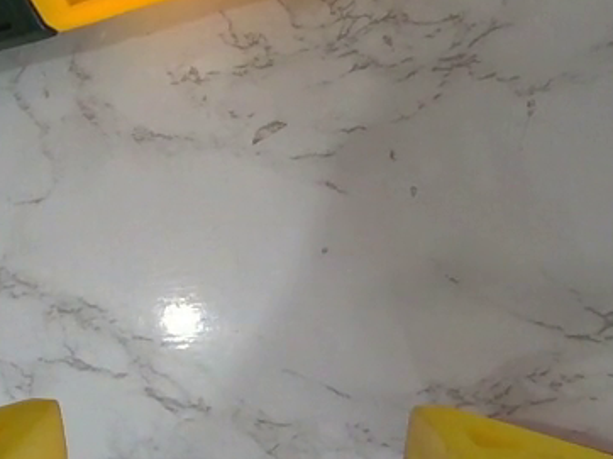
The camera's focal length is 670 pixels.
Looking at this photo, what's the depth of the spot at 165,361? Answer in m.
It's roughly 0.259 meters from the lens.

Along the optical axis, what's the offset from the spot at 603,383 to the spot at 114,21? Answer in m.
Roughly 0.078 meters.

How far is the spot at 319,451 from where the picture was taken? Answer in m.
Estimated at 0.234 meters.

depth from camera for the spot at 244,132
Answer in m.
Looks like 0.254 meters.

For this image, is the spot at 58,39 less than 0.48 meters away from the camera? True or false?
True

For this image, determine the depth of the spot at 402,16. Answer in m.
0.235 meters.

